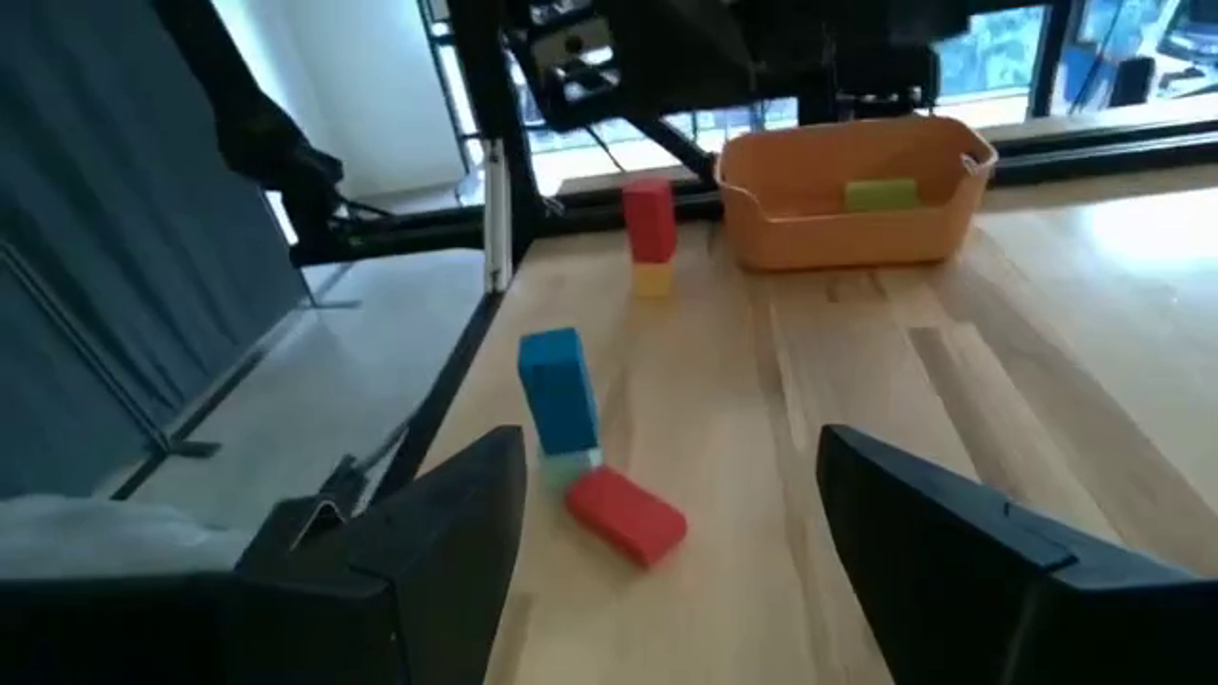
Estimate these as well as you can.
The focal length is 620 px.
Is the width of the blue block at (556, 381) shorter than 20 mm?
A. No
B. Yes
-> A
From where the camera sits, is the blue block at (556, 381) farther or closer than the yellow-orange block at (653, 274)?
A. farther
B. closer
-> B
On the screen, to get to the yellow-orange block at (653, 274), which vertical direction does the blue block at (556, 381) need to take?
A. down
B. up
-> B
